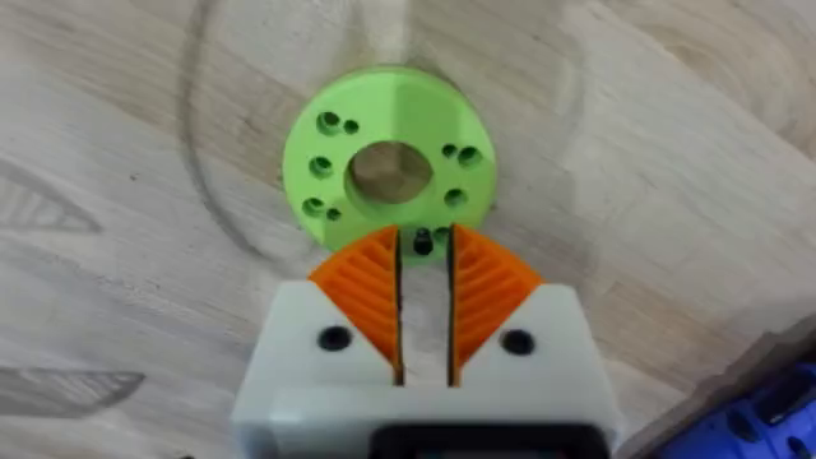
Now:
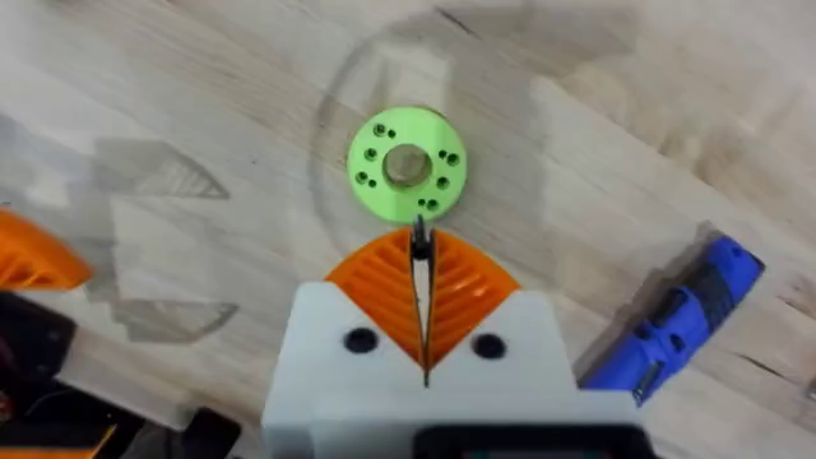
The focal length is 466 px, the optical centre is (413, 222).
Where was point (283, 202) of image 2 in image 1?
[192, 237]
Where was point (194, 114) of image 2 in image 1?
[7, 93]
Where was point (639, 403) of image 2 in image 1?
out of view
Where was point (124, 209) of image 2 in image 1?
out of view
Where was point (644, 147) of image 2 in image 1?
[799, 158]
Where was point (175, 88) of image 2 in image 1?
out of view
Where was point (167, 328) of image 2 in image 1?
[46, 400]
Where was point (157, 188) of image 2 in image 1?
out of view
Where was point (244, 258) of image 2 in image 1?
[142, 314]
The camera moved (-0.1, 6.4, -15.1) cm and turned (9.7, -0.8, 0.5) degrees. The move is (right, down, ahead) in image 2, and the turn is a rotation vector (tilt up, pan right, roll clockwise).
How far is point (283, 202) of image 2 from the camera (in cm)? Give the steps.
In image 1: (192, 237)
Lens distortion: small
Without the rotation = (192, 237) rotated by (-9.7, 0.8, -0.5) degrees = (196, 319)
Shift in y = 319 - 202 = 117 px
Pixels from centre = 319 - 222 = 97 px
Depth = (focal length × move down - pixels from centre × move ahead) / shift = (466 × 6.4 - 97 × (-15.1)) / 117 = (2982.4 - (-1464.7)) / 117 = 4447.1 / 117 = 38.0 cm
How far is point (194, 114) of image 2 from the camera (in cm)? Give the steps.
In image 1: (7, 93)
Lens distortion: small
Without the rotation = (7, 93) rotated by (-9.7, 0.8, -0.5) degrees = (30, 179)
Shift in x = 30 - 194 = -164 px
Pixels from centre = 30 - 413 = -383 px
Depth = (focal length × move right - pixels from centre × move ahead) / shift = (466 × (-0.1) - (-383) × (-15.1)) / (-164) = (-46.6 - 5783.3) / (-164) = -5829.9 / (-164) = 35.5 cm
